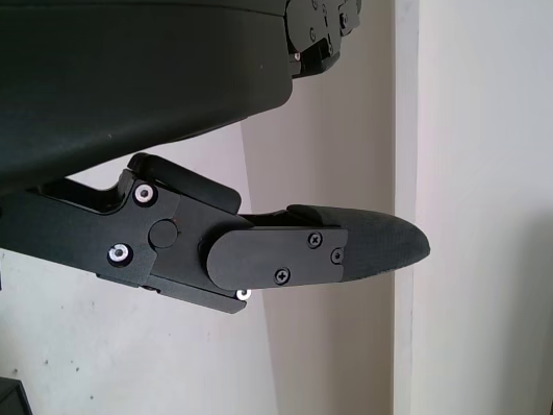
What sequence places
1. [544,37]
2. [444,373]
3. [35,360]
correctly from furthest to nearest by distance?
[444,373], [544,37], [35,360]

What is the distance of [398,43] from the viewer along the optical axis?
44.7 cm

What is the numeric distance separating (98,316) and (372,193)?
1.177ft

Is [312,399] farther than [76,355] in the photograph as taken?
Yes

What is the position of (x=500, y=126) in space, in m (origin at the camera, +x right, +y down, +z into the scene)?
(0.255, -0.092, 0.472)

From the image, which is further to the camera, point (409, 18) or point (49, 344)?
point (409, 18)

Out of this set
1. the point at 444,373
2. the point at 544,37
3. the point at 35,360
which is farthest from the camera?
the point at 444,373

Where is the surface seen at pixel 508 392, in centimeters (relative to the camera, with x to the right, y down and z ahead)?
(33.9, 27.0, 62.4)

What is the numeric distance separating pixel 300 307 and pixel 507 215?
31.9cm

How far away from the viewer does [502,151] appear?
482mm

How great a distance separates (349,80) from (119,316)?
360 millimetres

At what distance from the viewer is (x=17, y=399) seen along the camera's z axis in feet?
0.708

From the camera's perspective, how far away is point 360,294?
0.622m

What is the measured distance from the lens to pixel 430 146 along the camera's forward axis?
491 mm

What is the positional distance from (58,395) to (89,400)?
0.035 m

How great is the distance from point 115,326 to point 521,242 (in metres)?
0.480

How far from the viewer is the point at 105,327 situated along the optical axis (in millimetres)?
339

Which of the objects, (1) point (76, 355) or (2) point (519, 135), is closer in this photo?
(1) point (76, 355)

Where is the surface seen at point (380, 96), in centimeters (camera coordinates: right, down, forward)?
(12.4, -13.2, 48.6)

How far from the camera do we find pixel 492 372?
613 millimetres

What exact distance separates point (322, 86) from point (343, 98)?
3.0 cm

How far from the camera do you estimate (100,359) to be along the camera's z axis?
0.334 meters

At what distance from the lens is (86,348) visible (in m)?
0.320
